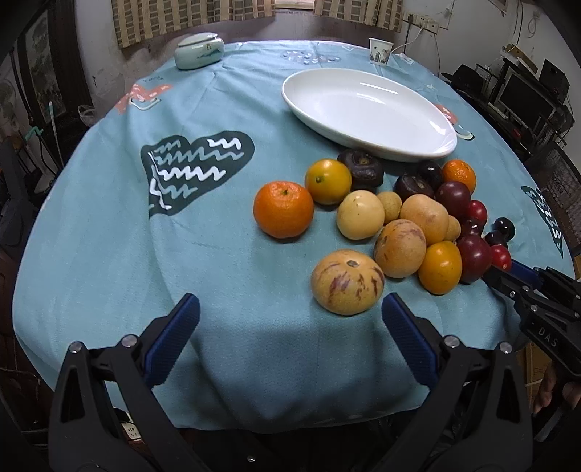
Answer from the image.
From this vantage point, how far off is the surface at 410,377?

4 in.

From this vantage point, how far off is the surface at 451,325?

5 in.

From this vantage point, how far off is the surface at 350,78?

13 in.

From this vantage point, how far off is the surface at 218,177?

8 in.

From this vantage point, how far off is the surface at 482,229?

6 in.

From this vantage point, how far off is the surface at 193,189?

8 in.

